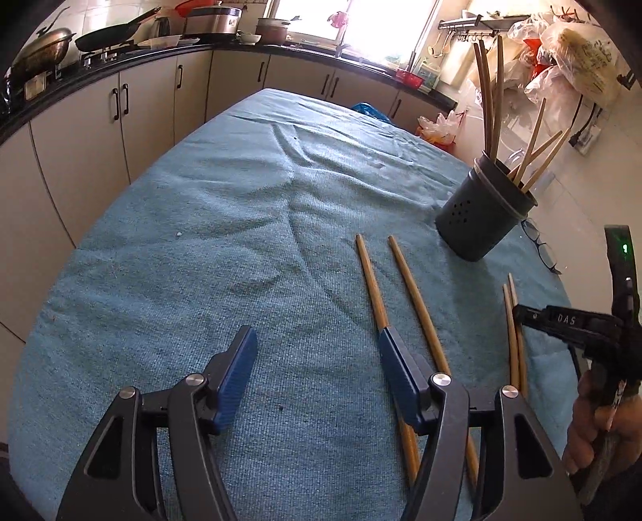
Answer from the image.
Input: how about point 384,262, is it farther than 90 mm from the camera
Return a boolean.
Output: True
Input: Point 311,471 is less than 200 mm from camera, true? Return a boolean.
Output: True
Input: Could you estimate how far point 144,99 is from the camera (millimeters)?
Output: The distance between the lens and point 144,99 is 628 mm.
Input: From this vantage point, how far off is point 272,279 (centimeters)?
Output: The camera is separated from point 272,279 by 15.1 cm.
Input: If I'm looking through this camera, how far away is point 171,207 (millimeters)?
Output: Looking through the camera, point 171,207 is about 157 mm away.
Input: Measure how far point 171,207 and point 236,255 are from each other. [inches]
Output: Going straight from point 171,207 to point 236,255 covers 2.7 in.
